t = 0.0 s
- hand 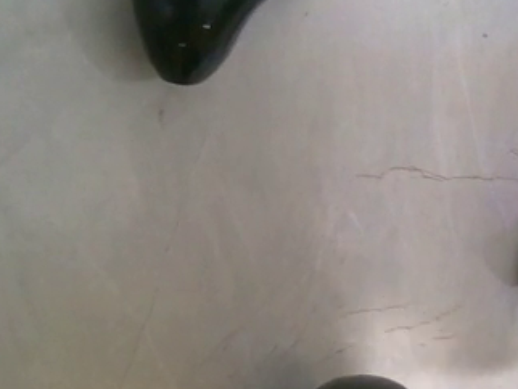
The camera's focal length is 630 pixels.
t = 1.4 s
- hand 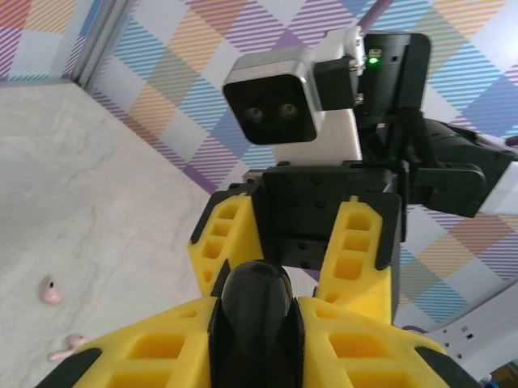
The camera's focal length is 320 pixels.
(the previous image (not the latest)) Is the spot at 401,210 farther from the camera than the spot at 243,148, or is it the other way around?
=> the spot at 401,210
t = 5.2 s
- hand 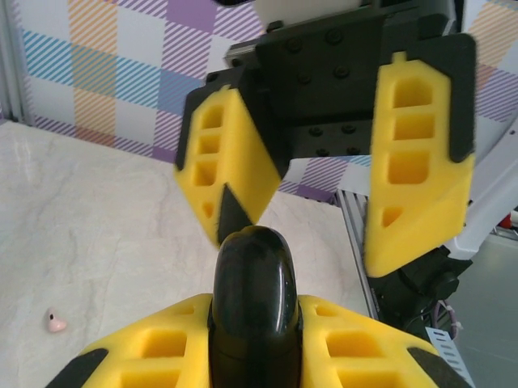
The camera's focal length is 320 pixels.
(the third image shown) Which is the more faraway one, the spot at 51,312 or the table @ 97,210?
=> the table @ 97,210
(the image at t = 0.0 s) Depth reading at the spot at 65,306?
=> 3 inches
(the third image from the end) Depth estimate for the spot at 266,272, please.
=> 4 inches
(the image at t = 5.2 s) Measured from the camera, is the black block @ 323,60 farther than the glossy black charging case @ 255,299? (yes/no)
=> yes
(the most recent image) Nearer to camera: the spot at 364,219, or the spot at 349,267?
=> the spot at 349,267
